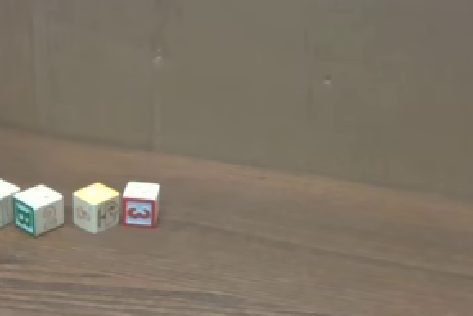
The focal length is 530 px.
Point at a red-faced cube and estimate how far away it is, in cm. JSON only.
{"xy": [141, 192], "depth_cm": 47.8}
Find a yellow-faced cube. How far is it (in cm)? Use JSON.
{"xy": [95, 200], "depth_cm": 45.7}
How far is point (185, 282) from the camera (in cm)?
41.7
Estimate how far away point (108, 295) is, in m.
0.393
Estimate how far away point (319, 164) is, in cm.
61.9
